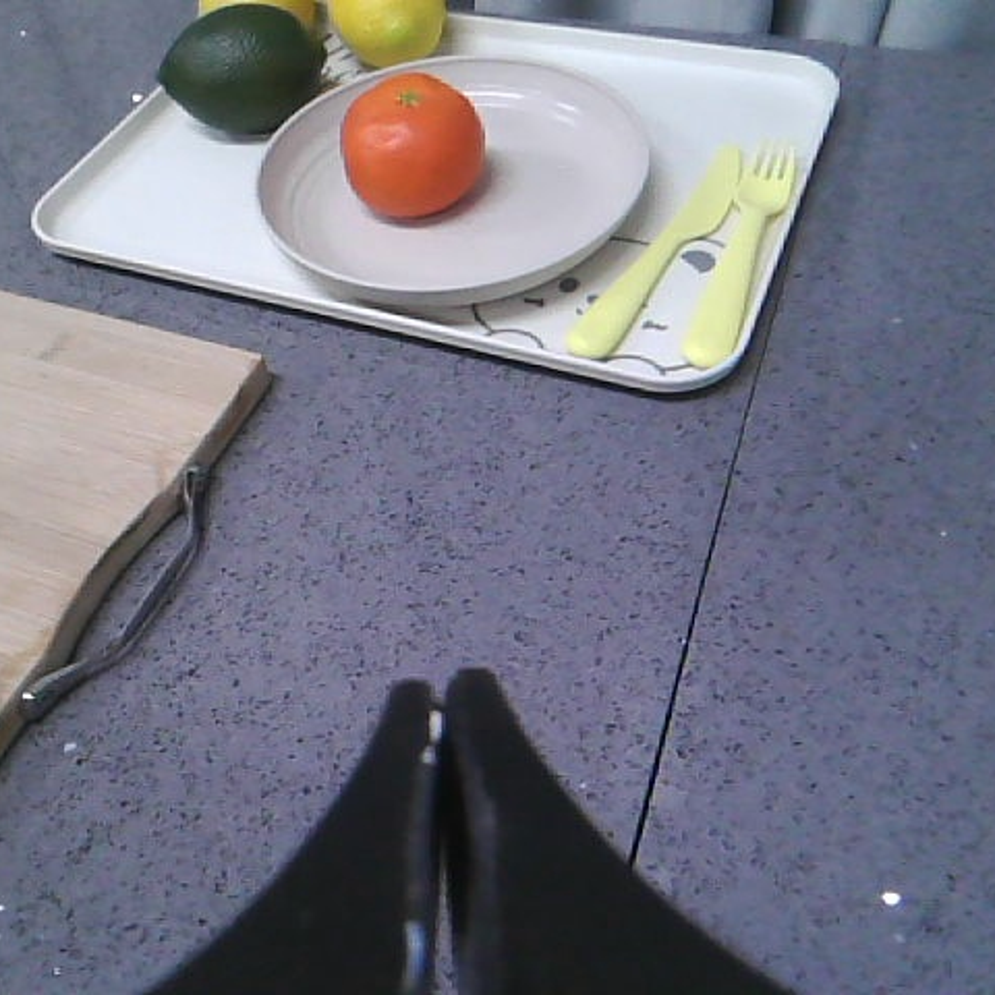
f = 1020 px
the orange at pixel <411, 133> grip opening ... 6.9 cm
the plate at pixel <558, 187> depth (from camera) ... 53.4 cm
distant one of the tray at pixel <158, 202>, the orange at pixel <411, 133> ... the tray
